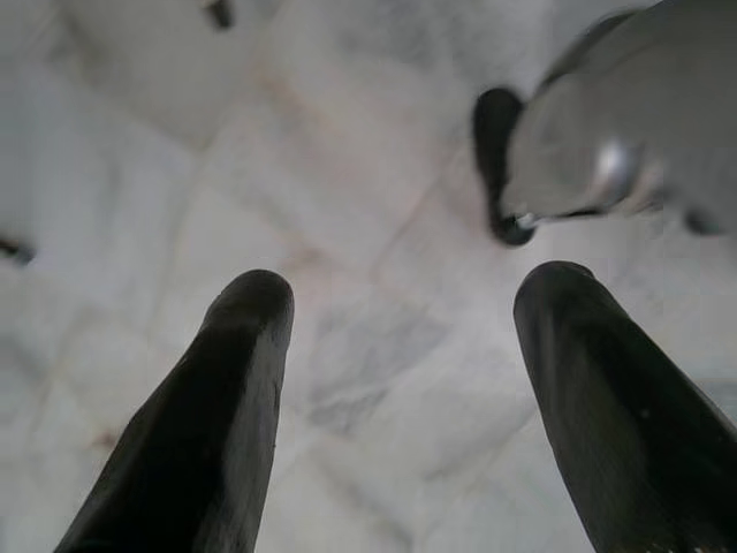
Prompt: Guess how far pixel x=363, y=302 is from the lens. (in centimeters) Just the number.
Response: 62.3

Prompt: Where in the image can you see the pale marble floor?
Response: x=346, y=173

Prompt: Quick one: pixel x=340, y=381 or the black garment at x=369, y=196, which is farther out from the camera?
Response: Not visible

